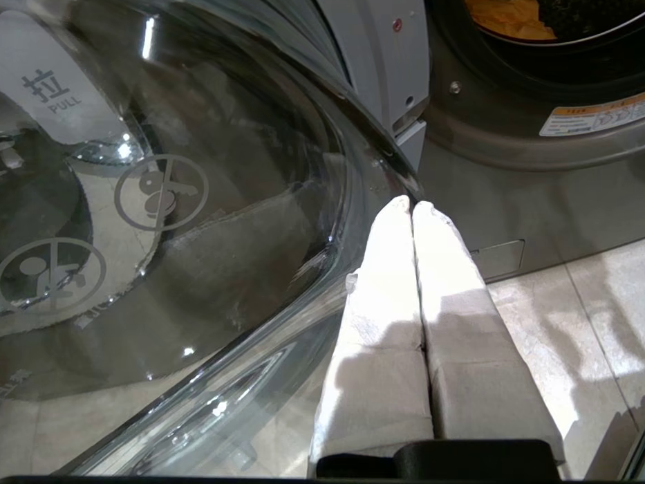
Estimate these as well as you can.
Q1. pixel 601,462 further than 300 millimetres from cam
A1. Yep.

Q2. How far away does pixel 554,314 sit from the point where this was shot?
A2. 696 millimetres.

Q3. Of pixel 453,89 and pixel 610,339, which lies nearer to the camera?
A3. Pixel 453,89.

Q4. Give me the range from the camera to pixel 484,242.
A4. 632 millimetres.

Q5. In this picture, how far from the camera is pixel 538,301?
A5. 711 millimetres.

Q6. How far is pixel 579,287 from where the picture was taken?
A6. 702 millimetres.

